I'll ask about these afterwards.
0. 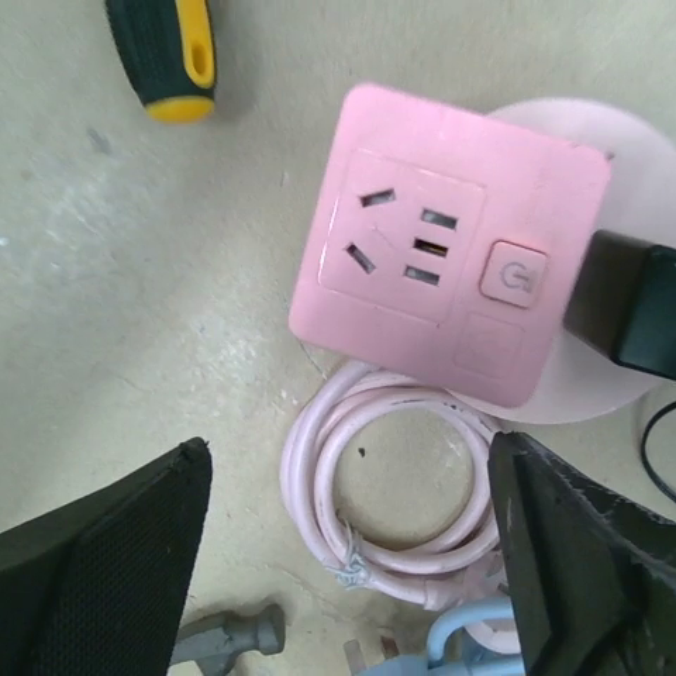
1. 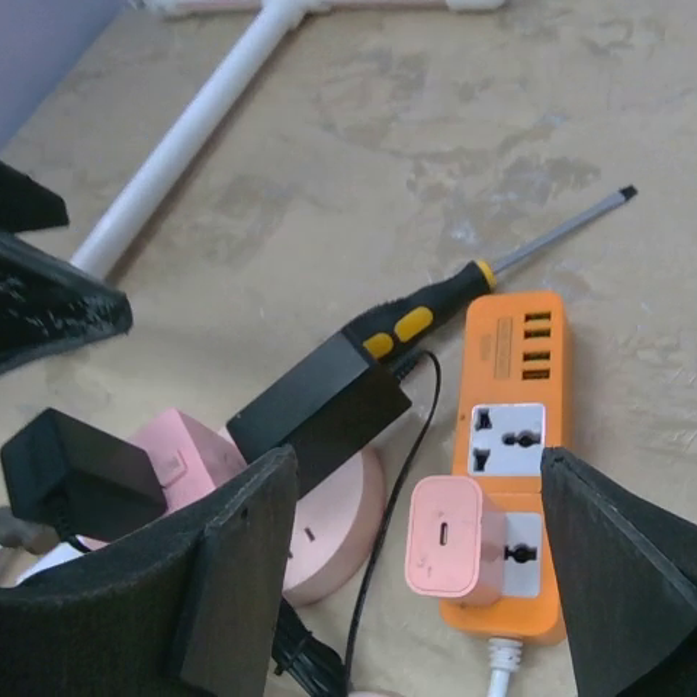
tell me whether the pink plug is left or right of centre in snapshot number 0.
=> right
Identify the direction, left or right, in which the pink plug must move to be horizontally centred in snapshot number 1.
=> left
